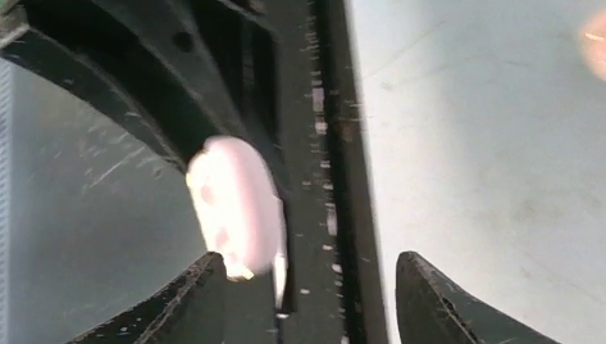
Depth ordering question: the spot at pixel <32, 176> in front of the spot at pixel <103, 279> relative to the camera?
no
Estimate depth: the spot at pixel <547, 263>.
13.0 inches
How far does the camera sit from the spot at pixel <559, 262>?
12.8 inches
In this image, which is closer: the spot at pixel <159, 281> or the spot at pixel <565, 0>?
the spot at pixel <565, 0>
